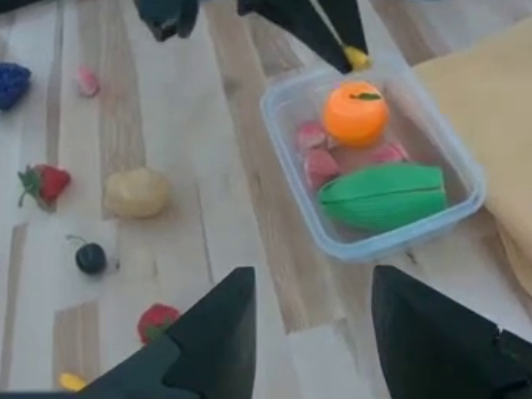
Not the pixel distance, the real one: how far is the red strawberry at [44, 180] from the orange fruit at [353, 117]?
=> 28.0 cm.
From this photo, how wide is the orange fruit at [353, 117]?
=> 5.1 cm.
